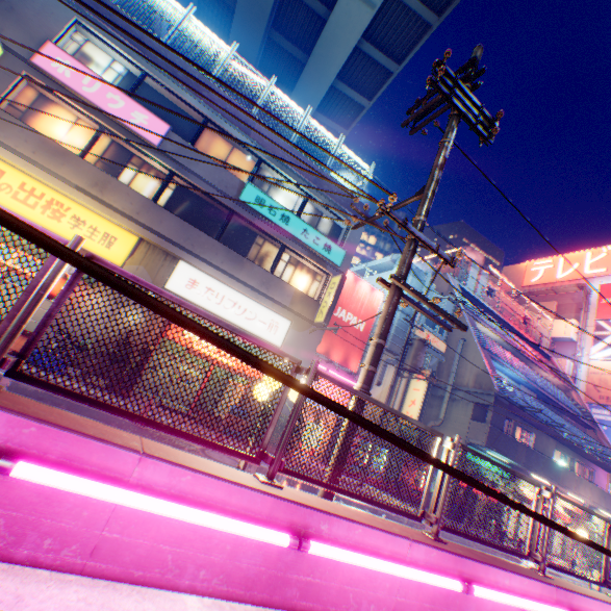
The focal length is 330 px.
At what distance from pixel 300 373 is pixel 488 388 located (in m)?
20.2

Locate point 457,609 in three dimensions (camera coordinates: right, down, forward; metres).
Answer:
(1.74, 3.49, 3.91)

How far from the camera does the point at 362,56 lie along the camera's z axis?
22.6 m

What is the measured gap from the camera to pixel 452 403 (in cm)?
2159

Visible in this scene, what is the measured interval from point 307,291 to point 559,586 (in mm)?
12755

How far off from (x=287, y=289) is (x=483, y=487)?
13.6 metres

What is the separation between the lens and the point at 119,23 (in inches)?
494

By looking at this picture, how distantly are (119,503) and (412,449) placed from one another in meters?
2.24

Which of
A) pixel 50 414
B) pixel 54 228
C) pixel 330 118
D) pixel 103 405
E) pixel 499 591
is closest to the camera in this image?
pixel 50 414

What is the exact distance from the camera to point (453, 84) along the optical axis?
6.29m

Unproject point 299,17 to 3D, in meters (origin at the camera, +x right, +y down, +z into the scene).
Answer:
(-0.43, -18.88, 21.60)

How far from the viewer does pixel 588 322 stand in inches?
1480

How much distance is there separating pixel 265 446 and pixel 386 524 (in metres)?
1.72

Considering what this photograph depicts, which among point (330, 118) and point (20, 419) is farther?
point (330, 118)

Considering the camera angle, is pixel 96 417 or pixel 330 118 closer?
pixel 96 417

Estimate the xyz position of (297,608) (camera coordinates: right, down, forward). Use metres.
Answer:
(-0.08, 2.70, 2.99)

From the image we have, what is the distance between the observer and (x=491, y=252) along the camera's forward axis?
75.0m

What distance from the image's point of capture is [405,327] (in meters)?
20.1

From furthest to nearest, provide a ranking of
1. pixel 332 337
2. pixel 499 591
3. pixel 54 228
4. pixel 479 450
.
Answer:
1. pixel 479 450
2. pixel 332 337
3. pixel 54 228
4. pixel 499 591

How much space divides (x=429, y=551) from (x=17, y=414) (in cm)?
419

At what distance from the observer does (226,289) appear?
1379 centimetres

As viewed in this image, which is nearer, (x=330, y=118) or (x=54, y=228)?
(x=54, y=228)

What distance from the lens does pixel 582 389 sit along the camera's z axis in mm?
35048
